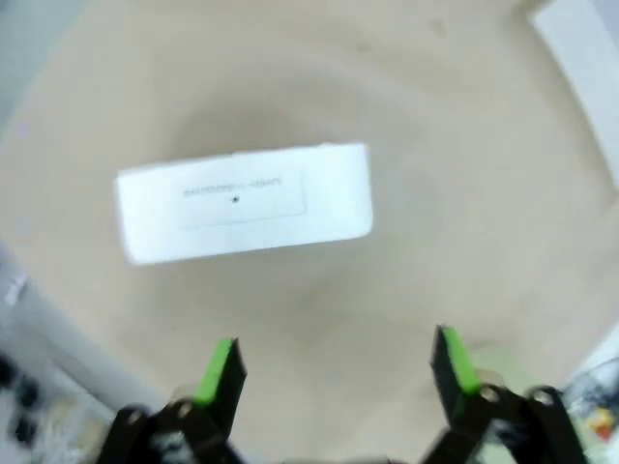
What is the distance between the camera and point x=92, y=245 in inches? Answer in a sentence.
That's 9.6 inches.
For this image, determine the depth of point x=314, y=63. Report lengths in inches. Tell me briefly.
Roughly 8.4 inches from the viewpoint.
How far from point x=120, y=310 is point x=92, y=245 in inches? Tell me briefly.
approx 2.4 inches
Of point x=120, y=310 and point x=210, y=18, which is a longer way from the camera? Answer in a sentence.
Point x=120, y=310, it's more distant.
